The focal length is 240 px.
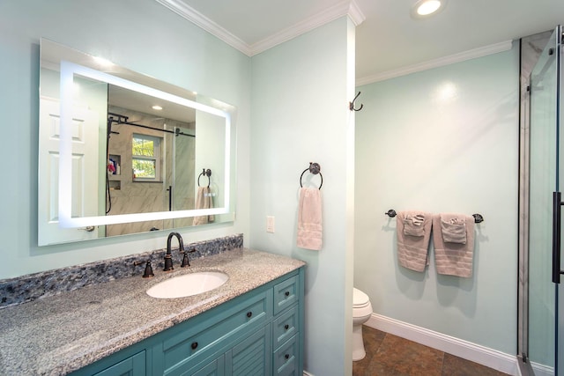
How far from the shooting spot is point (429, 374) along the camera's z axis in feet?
5.99

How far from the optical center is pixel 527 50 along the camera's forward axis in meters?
1.81

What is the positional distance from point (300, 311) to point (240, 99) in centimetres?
167

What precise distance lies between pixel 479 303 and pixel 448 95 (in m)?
1.75

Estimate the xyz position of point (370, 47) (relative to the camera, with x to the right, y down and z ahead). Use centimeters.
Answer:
(73, -115, 200)

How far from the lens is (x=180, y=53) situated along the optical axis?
62.4 inches

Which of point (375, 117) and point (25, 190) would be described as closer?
point (25, 190)

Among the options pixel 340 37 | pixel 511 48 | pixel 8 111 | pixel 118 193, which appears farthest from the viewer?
pixel 511 48

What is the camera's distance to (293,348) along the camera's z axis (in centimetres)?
157

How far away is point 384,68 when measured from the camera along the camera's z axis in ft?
7.62

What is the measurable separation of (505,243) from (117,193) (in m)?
2.72

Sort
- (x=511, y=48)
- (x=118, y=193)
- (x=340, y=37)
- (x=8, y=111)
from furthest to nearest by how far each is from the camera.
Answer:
(x=511, y=48)
(x=340, y=37)
(x=118, y=193)
(x=8, y=111)

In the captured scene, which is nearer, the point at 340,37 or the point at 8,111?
the point at 8,111

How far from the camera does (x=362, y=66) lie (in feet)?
7.54

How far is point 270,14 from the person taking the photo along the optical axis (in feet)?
5.32

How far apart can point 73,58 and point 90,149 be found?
0.43m

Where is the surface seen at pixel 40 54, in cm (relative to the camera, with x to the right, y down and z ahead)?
(-106, -59, 107)

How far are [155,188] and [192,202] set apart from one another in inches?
10.5

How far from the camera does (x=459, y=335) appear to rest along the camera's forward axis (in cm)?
204

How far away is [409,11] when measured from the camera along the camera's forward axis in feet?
5.16

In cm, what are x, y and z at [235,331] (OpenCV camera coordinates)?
(-22, 70, 119)

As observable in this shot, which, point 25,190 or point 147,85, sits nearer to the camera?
point 25,190

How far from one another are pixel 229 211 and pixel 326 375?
4.32 feet
